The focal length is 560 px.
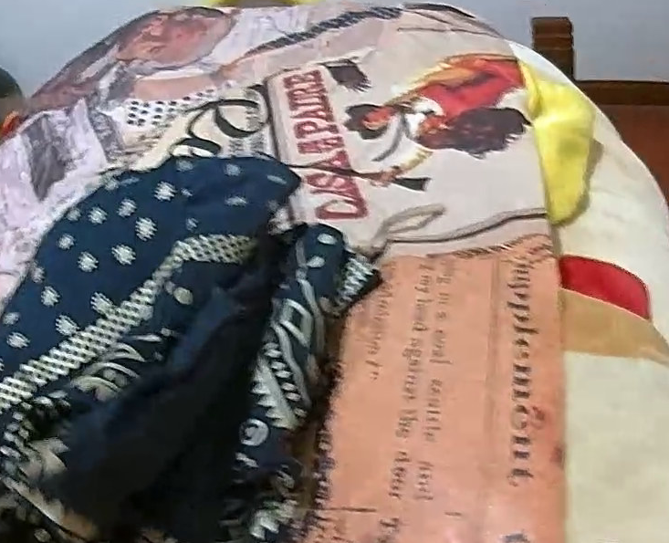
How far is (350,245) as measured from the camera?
0.323m

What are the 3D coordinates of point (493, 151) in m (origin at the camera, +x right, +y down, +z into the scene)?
(0.121, -0.096, 0.418)

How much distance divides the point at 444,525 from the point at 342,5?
27.03 inches

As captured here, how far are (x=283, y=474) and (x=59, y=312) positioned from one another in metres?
0.142

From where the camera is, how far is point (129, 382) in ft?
0.678

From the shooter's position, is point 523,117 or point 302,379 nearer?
point 302,379

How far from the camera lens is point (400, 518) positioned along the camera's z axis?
20.9 cm

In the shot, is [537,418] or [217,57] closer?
[537,418]

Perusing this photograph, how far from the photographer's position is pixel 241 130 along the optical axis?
50.2 cm

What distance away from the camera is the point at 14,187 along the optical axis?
0.678 m

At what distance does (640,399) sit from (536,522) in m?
0.090

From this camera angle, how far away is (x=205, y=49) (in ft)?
2.376

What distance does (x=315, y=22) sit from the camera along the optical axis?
69.1cm

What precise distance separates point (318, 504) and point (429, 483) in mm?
51

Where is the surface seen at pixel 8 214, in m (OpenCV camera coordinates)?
(-0.427, -0.094, 0.653)

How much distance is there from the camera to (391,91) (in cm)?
50.9

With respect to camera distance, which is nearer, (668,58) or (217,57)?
(217,57)
